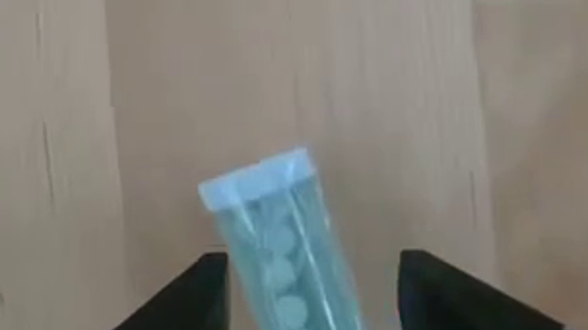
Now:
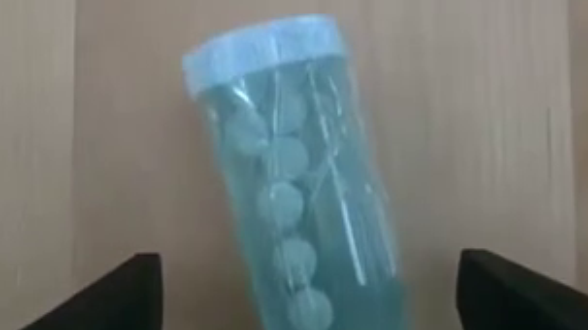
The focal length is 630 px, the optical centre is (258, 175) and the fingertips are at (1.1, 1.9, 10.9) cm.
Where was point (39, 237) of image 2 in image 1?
[107, 302]
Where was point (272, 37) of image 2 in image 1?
[262, 175]
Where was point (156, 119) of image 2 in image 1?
[181, 215]
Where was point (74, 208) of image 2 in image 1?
[130, 281]
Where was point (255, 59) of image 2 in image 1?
[250, 191]
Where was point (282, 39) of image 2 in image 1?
[269, 176]
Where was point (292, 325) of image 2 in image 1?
out of view
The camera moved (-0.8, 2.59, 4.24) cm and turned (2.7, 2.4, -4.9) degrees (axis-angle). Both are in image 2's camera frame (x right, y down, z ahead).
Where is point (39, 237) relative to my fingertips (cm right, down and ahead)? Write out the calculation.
Same point in image 1: (107, 302)
Lens distortion: small
Without the rotation = (107, 302) rotated by (-2.7, -2.4, 4.9) degrees = (65, 320)
Shift in y = 320 − 237 = 83 px
Pixels from centre = 320 − 175 = 145 px
Depth = (focal length × move down − pixels from centre × move ahead) / shift = (630 × 2.59 − 145 × 4.24) / 83 = (1631.7 − 614.8) / 83 = 1016.9 / 83 = 12.3 cm
Right of the camera = (x − centre x) × depth / focal length = (39 − 258) × 12.3 / 630 = -4.3 cm
Down from the camera = (y − centre y) × depth / focal length = (237 − 175) × 12.3 / 630 = 1.2 cm
Offset = (right, down, depth) − fingertips = (-4.3, 1.2, 12.3) − (1.1, 1.9, 10.9) = (-5.4, -0.7, 1.4) cm
Between the fingers? no
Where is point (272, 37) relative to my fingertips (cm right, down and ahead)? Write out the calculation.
Same point in image 1: (262, 175)
Lens distortion: small
Without the rotation = (262, 175) rotated by (-2.7, -2.4, 4.9) degrees = (234, 204)
Shift in y = 204 − 37 = 167 px
Pixels from centre = 204 − 175 = 29 px
Depth = (focal length × move down − pixels from centre × move ahead) / shift = (630 × 2.59 − 29 × 4.24) / 167 = (1631.7 − 122.96) / 167 = 1508.74 / 167 = 9.0 cm
Right of the camera = (x − centre x) × depth / focal length = (272 − 258) × 9.0 / 630 = 0.2 cm
Down from the camera = (y − centre y) × depth / focal length = (37 − 175) × 9.0 / 630 = -2.0 cm
Offset = (right, down, depth) − fingertips = (0.2, -2.0, 9.0) − (1.1, 1.9, 10.9) = (-0.9, -3.9, -1.9) cm
Between the fingers? no
